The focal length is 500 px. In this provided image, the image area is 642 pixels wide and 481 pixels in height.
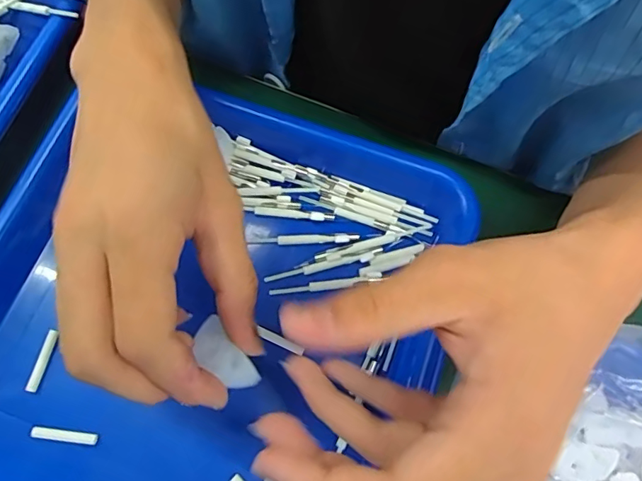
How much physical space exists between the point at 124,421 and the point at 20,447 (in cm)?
5.2

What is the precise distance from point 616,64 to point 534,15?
0.145ft

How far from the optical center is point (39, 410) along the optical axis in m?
0.25

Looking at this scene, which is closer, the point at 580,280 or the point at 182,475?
the point at 580,280

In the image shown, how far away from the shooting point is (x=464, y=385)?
0.533 ft

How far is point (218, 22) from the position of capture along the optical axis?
284mm

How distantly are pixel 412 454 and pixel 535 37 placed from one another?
0.16 m

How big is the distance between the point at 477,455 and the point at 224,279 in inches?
4.44

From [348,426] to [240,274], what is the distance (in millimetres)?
76

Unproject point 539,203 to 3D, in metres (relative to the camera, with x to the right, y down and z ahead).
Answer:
(0.137, -0.023, 0.325)

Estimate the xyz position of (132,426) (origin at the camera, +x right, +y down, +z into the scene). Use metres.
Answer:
(-0.100, 0.098, 0.254)

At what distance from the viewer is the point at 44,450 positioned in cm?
24.5

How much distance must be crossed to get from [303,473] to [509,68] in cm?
17.6

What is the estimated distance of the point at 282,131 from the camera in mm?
313

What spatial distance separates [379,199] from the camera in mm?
302

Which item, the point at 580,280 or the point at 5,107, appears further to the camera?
the point at 5,107

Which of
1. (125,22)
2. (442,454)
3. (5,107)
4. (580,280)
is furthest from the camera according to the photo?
(5,107)

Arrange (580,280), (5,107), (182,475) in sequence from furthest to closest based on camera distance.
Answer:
(5,107), (182,475), (580,280)

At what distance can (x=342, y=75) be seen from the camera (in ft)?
0.99

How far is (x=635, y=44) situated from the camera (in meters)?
0.19

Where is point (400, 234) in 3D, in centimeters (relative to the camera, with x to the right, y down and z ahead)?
(4.6, -0.4, 29.5)

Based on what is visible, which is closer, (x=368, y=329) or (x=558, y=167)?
(x=368, y=329)

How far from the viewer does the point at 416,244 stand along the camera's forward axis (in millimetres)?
297
